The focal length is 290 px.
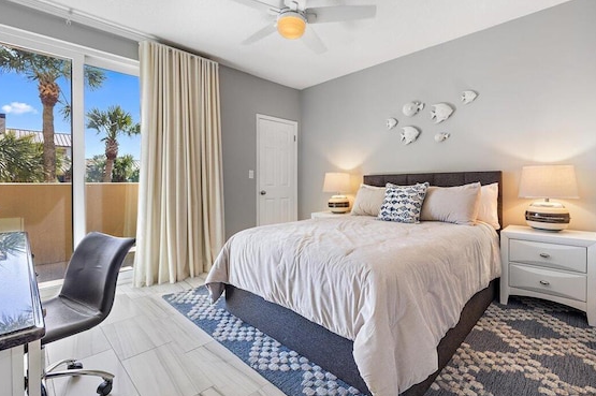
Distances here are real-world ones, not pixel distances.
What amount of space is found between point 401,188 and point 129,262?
3132 millimetres

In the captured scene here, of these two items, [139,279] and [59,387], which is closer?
[59,387]

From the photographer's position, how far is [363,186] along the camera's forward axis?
3623 millimetres

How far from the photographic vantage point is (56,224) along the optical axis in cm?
297

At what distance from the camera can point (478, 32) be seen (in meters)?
3.00

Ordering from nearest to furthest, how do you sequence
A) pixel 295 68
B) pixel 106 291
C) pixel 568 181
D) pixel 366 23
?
pixel 106 291, pixel 568 181, pixel 366 23, pixel 295 68

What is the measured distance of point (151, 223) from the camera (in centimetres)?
325

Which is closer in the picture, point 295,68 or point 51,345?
point 51,345

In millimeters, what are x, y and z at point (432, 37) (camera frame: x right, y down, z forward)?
(1454, -1734, 3125)

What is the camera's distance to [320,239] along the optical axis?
6.34 ft

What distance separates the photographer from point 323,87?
4.63 metres

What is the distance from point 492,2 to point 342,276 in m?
2.75

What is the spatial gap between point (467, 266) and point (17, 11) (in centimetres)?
413

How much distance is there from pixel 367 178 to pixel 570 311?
2407 millimetres

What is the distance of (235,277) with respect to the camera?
2.26 m

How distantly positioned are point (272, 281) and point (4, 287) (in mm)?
1238

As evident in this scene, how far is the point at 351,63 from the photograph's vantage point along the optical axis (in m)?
3.89

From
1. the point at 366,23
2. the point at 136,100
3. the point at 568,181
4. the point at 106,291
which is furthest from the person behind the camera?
the point at 136,100

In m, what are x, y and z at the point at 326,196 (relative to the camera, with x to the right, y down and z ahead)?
(0.47, -0.01, 4.67)

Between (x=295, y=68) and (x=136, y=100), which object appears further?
(x=295, y=68)

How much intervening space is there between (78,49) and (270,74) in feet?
7.15

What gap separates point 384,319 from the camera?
4.19 feet

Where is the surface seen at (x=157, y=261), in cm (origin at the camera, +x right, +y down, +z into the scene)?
(-155, 70, 333)
